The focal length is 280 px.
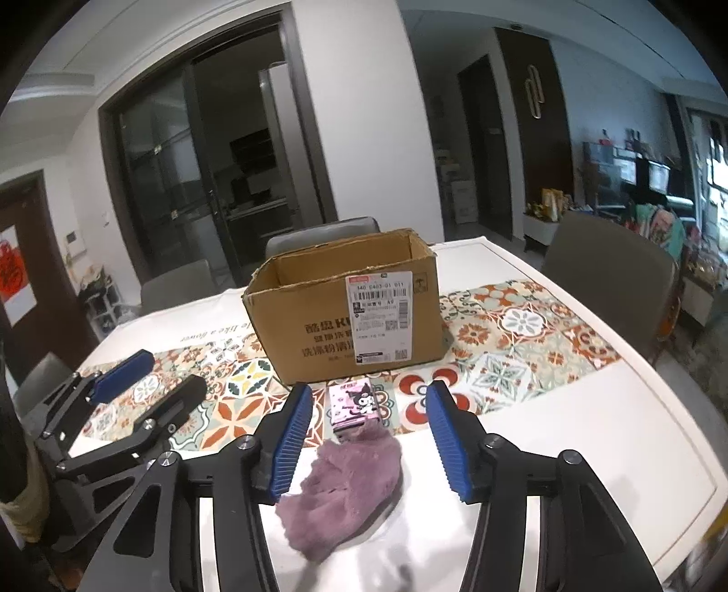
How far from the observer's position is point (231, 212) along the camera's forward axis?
10.555 feet

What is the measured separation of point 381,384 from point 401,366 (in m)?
0.036

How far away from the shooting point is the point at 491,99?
203.0 centimetres

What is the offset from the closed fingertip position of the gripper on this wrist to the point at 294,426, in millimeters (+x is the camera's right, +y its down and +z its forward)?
(-27, 3, -39)

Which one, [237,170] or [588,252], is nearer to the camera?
[588,252]

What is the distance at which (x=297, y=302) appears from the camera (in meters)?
0.311

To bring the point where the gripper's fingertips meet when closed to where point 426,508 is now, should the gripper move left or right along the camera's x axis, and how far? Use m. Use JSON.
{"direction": "right", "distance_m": 0.051}

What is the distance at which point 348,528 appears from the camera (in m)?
0.181

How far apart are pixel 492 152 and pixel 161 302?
320.5cm

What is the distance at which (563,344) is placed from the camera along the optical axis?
33.5cm

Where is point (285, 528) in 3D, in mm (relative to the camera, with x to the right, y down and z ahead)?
(-77, 201, 197)

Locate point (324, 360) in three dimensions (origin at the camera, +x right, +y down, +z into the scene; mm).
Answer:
(-56, 61, 357)

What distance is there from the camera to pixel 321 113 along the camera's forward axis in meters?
1.186

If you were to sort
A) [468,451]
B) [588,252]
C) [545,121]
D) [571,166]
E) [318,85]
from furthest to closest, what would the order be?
[571,166] → [545,121] → [318,85] → [588,252] → [468,451]

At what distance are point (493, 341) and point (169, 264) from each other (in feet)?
6.889

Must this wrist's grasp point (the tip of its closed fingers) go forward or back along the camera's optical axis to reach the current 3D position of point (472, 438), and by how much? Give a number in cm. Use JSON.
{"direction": "back", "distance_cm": 5.0}

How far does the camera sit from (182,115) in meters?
1.142

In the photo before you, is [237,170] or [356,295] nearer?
[356,295]

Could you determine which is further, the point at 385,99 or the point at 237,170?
the point at 237,170

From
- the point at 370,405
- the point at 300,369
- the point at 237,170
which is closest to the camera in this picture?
the point at 370,405

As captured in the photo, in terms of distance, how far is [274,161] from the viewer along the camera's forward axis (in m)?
3.055

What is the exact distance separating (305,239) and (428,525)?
30.56 inches

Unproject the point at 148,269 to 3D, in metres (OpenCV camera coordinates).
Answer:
(-1.639, -0.329, 1.606)

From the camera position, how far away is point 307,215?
1625mm

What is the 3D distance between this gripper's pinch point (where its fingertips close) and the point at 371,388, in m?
0.196

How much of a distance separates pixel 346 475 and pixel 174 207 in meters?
1.962

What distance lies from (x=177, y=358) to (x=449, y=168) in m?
3.701
